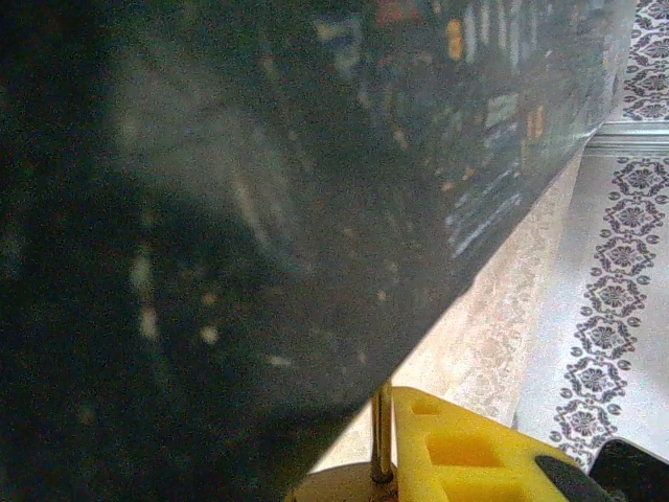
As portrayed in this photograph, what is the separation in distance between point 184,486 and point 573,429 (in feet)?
2.08

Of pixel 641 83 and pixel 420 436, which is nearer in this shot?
pixel 420 436

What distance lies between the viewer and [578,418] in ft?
1.79

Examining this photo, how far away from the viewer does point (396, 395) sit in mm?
84

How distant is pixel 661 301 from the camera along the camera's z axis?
1.774 ft

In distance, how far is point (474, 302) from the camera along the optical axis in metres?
0.32

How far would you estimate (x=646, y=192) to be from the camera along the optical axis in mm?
589

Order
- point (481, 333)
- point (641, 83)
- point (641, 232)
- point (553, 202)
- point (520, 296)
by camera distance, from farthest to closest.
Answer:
point (641, 232)
point (641, 83)
point (553, 202)
point (520, 296)
point (481, 333)

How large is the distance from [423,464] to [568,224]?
679 millimetres

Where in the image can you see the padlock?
[336,487]

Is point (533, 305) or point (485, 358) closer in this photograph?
point (485, 358)

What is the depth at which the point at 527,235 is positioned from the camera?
411 millimetres

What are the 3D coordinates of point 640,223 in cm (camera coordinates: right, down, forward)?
(44.7, -4.5, 58.1)

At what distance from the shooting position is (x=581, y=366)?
1.851ft

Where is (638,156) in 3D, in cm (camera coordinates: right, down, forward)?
(46.4, -14.6, 60.7)

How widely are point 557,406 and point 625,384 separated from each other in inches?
3.47

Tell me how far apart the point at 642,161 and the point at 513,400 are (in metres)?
0.41

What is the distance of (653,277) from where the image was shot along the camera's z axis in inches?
21.77
